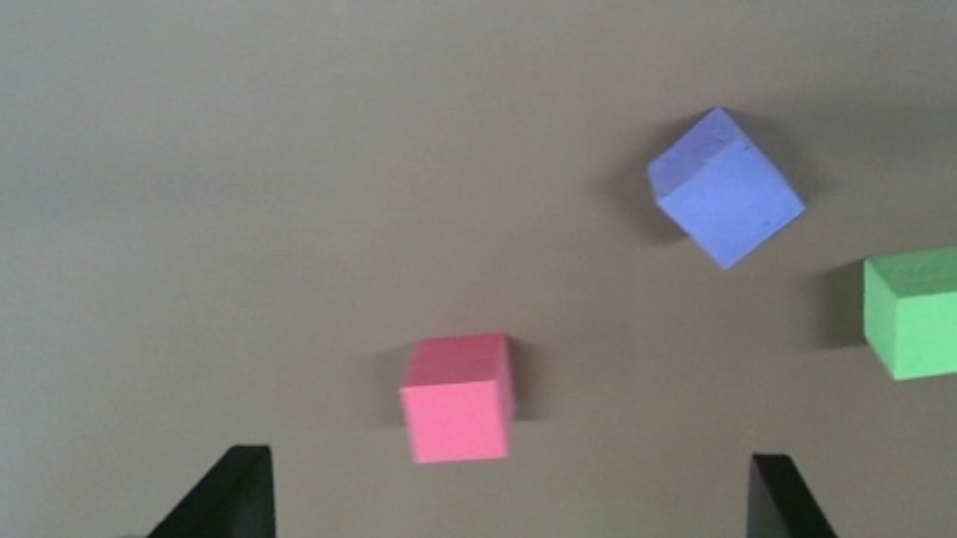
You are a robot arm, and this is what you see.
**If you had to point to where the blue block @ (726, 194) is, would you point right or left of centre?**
Right.

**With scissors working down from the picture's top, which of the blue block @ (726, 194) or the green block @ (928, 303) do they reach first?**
The blue block.

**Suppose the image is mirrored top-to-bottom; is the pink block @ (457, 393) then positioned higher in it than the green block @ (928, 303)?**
Yes.

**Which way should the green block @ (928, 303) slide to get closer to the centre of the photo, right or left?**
Left.

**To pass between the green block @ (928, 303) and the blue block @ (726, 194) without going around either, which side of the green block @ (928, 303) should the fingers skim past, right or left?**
Left.

